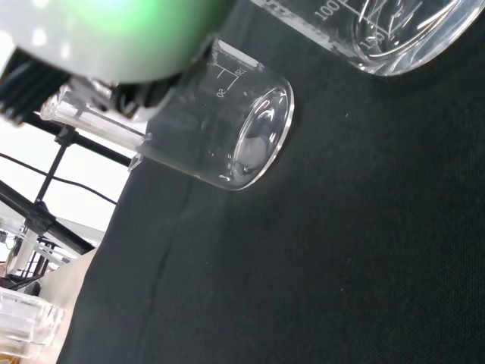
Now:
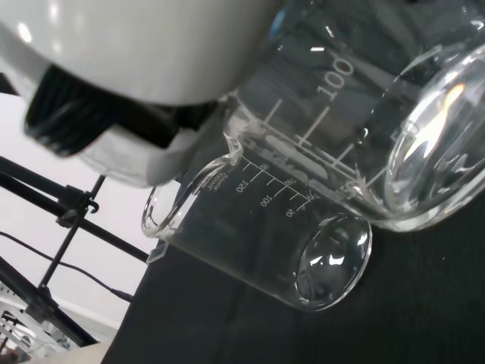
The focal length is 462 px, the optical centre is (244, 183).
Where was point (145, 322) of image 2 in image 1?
[123, 224]
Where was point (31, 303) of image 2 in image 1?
[28, 217]
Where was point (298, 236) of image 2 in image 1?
[228, 117]
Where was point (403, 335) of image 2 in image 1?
[304, 197]
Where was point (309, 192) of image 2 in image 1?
[235, 68]
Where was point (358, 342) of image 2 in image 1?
[270, 211]
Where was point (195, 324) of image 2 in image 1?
[157, 219]
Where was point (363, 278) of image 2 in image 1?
[283, 148]
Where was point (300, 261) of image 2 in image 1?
[235, 143]
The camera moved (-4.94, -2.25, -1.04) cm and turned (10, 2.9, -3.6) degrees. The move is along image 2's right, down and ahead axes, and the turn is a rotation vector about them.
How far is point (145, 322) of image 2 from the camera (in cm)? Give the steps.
In image 1: (123, 224)
Lens distortion: small
Corrected for the turn = (123, 224) rotated by (-10, -2.9, 3.6) degrees = (88, 300)
Shift in x = 88 - 145 = -57 px
Pixels from centre = 88 - 244 = -156 px
Depth = (focal length * move right - pixels from centre * move ahead) / shift = (462 * (-4.94) - (-156) * (-1.04)) / (-57) = (-2282.28 - 162.24) / (-57) = -2444.52 / (-57) = 42.9 cm
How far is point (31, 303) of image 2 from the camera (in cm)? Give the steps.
In image 1: (28, 217)
Lens distortion: small
Corrected for the turn = (28, 217) rotated by (-10, -2.9, 3.6) degrees = (-12, 287)
Shift in x = -12 - 31 = -43 px
Pixels from centre = -12 - 244 = -256 px
Depth = (focal length * move right - pixels from centre * move ahead) / shift = (462 * (-4.94) - (-256) * (-1.04)) / (-43) = (-2282.28 - 266.24) / (-43) = -2548.52 / (-43) = 59.3 cm
